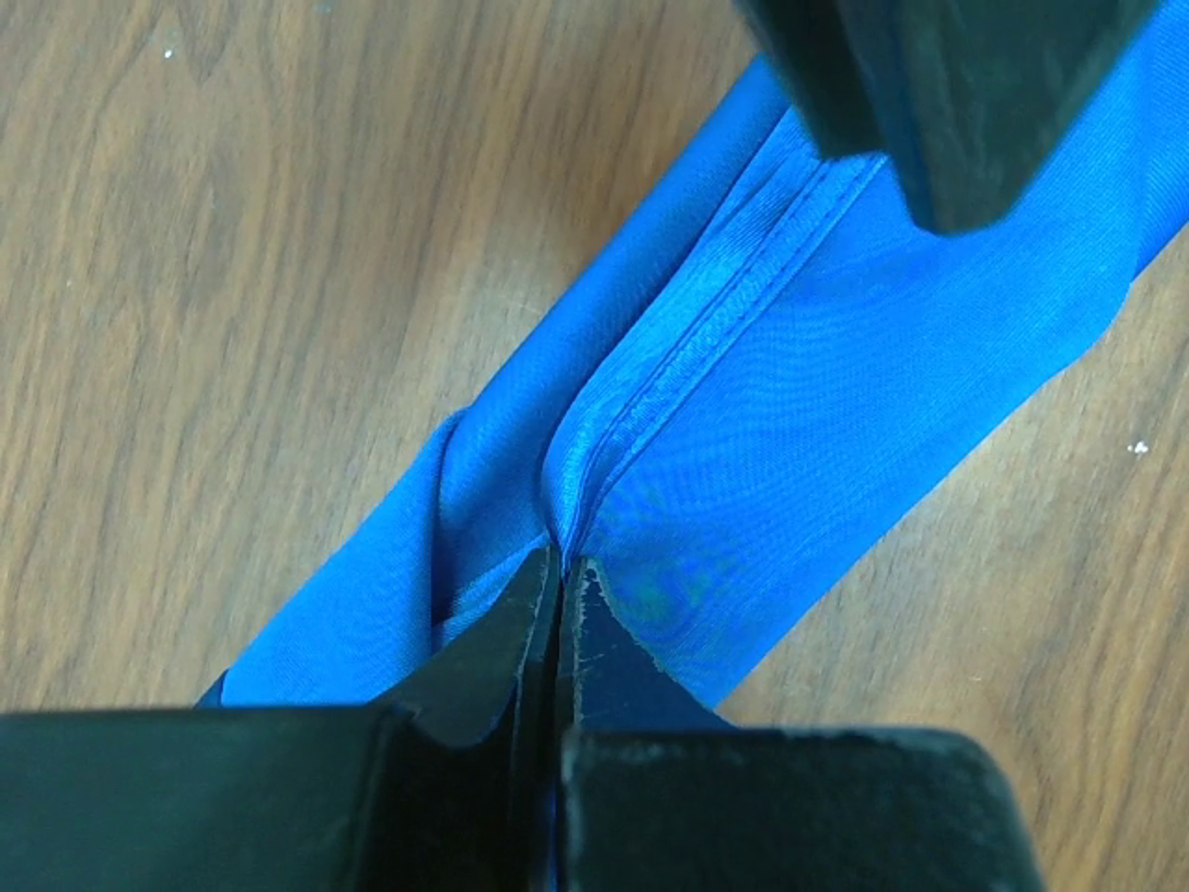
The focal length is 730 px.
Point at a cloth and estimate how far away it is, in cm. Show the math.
Pixel: (773, 361)
Edge pixels: (597, 258), (896, 517)
Size in the image = sqrt((896 - 597)**2 + (517 - 258)**2) = 396 px
Actual size ~ 8.2 cm
Distance = focal length * actual size / size in the image = 730 * 8.2 / 396 = 15.1 cm
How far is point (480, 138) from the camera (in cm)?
15.4
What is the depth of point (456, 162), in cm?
15.5
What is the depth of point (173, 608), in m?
0.162
